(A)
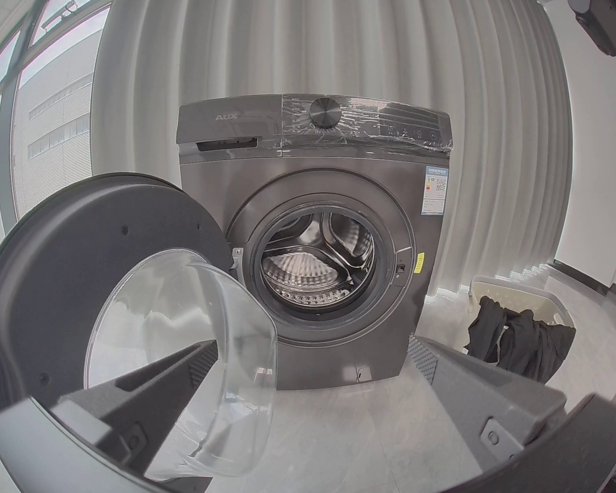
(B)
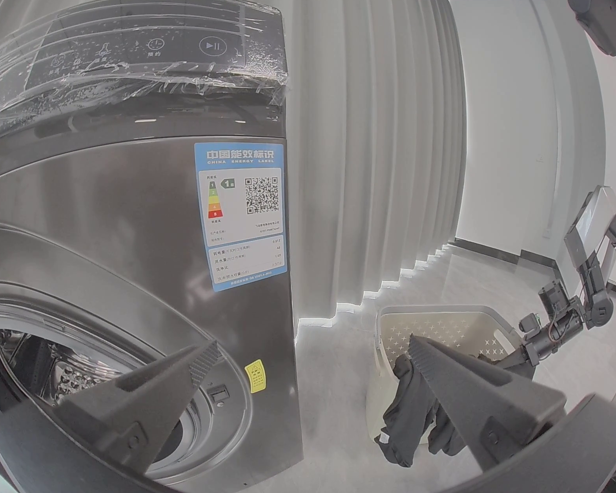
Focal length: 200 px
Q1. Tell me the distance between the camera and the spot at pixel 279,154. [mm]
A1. It's roughly 147 mm from the lens.

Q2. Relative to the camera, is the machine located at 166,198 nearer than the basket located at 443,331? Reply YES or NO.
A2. YES

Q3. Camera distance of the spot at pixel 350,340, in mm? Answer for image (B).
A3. That's 854 mm.

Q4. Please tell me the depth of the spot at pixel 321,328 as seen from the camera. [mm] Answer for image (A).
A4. About 524 mm from the camera.

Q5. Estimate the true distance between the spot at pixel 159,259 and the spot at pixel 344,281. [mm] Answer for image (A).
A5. 705 mm

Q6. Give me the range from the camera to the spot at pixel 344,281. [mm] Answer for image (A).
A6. About 810 mm from the camera.

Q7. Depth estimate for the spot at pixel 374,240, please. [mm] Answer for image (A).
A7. The depth is 448 mm.

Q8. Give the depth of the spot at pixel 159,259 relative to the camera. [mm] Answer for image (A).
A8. Roughly 185 mm.

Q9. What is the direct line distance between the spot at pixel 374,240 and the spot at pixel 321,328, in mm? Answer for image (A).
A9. Close to 269 mm.

